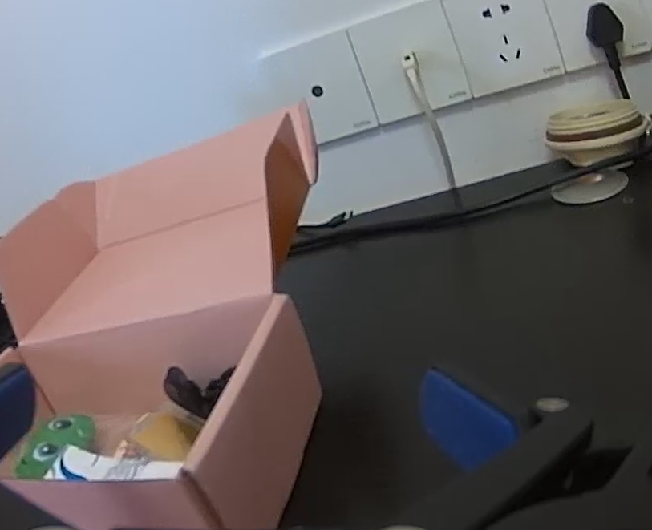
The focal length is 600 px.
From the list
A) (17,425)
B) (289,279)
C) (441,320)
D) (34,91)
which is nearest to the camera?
(17,425)

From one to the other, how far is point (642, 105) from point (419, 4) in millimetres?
209

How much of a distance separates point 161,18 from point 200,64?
59 millimetres

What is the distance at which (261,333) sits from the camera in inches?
8.96

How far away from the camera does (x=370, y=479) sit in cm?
21.6

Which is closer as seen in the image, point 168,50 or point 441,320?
point 441,320

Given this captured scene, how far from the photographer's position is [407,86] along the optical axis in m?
0.481

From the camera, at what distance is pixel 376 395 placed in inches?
10.55

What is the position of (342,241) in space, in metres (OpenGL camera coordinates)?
(0.013, 0.018, -0.471)

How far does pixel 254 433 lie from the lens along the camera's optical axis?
20.4 cm

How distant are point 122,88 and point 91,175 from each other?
0.103 meters

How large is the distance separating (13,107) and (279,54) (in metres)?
0.313

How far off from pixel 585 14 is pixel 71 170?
525 mm

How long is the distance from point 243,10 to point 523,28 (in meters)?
0.243

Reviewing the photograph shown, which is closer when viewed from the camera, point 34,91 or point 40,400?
point 40,400

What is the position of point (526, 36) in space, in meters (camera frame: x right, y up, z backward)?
(0.170, 0.182, -0.443)

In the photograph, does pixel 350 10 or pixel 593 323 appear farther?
pixel 350 10

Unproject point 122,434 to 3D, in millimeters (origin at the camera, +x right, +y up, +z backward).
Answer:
(-102, -88, -283)

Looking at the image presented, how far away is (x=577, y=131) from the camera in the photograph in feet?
1.335

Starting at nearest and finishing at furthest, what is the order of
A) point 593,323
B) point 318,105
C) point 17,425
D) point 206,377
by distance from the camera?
point 17,425, point 593,323, point 206,377, point 318,105

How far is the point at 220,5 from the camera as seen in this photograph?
0.488 m

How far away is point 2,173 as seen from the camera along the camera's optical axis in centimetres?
60.7

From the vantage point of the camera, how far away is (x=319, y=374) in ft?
0.989
